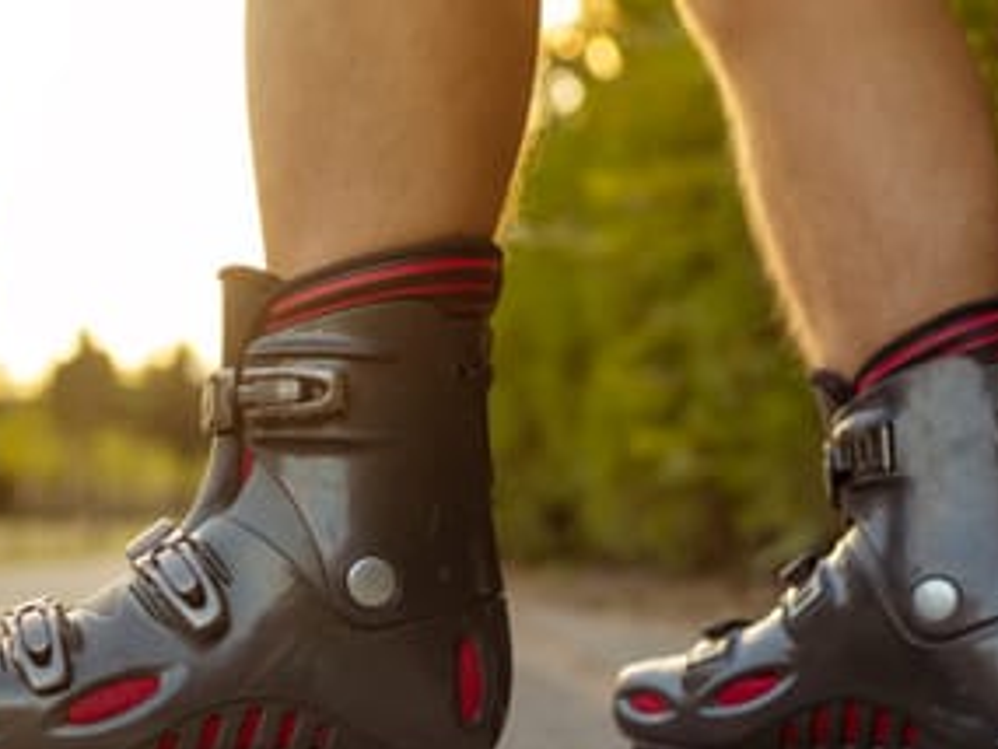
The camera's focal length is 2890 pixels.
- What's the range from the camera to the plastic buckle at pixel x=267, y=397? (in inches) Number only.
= 53.8
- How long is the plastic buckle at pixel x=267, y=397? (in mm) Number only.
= 68
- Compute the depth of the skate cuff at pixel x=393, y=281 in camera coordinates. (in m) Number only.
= 1.369
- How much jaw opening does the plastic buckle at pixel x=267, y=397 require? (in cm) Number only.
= 2.7
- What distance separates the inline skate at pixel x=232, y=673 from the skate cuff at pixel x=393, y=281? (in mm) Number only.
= 201
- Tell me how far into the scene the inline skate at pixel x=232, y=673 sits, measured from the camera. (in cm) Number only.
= 136.1
